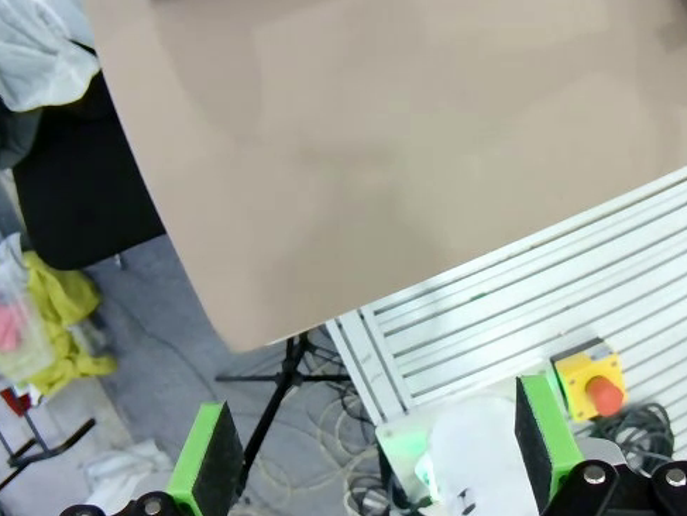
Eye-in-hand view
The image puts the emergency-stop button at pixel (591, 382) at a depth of 54 cm.
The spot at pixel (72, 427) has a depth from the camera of 160 cm.
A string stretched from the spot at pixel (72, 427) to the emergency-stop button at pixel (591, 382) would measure 171 cm.
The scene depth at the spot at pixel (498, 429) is 56 cm.
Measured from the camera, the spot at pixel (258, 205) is 46 cm away.
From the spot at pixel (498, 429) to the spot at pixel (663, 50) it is 45 cm.
